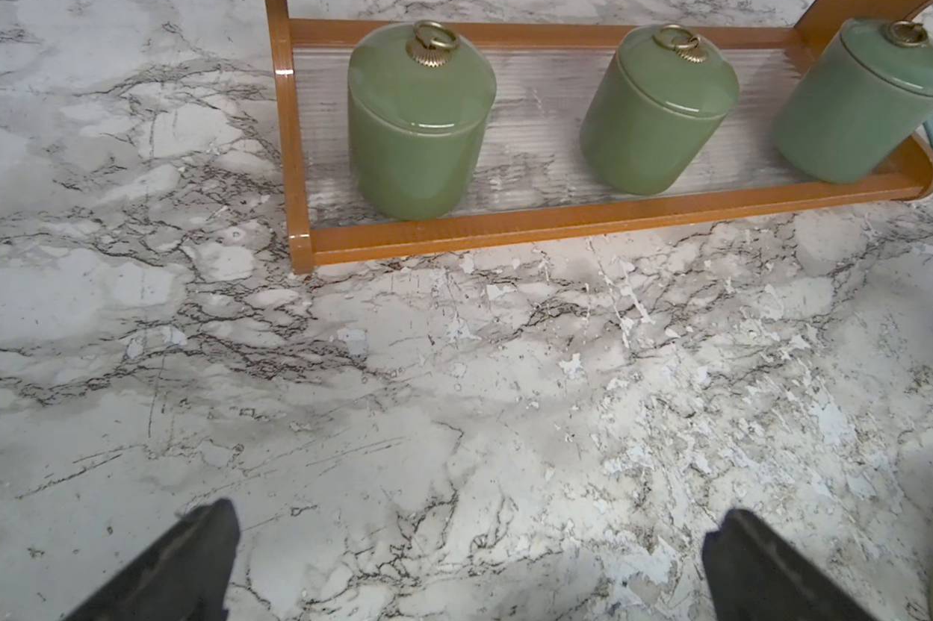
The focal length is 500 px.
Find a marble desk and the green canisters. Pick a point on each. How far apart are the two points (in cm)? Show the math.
Marble desk: pixel (54, 328), depth ≈ 24.5 cm
Green canisters: pixel (420, 127), depth ≈ 23.4 cm
Difference in the image plane ≈ 20.1 cm
Depth difference = 24.5 - 23.4 = 1.1 cm
Distance = sqrt(difference in the image plane^2 + depth difference^2) = sqrt(20.1^2 + 1.1^2) = 20.1 cm
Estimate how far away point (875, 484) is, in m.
0.288
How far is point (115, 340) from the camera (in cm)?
24.8
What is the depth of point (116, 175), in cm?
29.3
